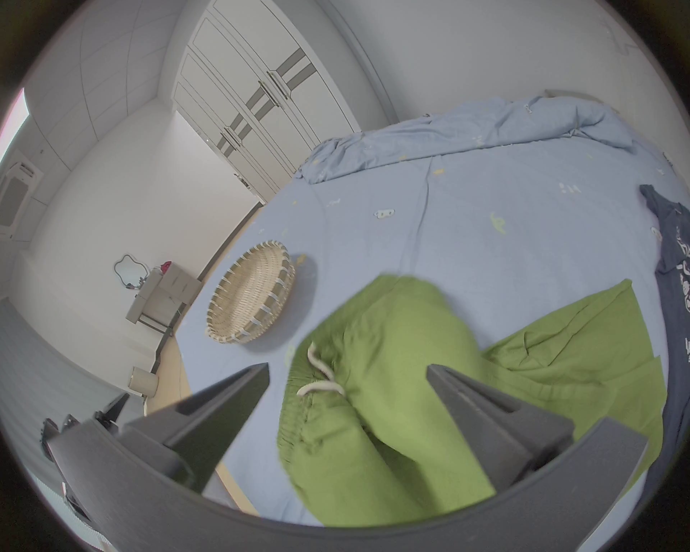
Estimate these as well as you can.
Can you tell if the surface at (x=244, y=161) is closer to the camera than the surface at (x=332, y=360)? no
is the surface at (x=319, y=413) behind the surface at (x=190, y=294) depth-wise no
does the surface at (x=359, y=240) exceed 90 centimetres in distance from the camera no
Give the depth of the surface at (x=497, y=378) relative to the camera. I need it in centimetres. 13.6
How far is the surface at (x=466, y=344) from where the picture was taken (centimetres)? 15.4
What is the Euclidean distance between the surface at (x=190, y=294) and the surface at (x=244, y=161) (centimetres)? 212.5
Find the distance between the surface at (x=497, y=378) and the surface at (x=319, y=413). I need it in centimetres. 18.4
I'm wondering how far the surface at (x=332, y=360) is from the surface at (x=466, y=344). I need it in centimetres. 16.3
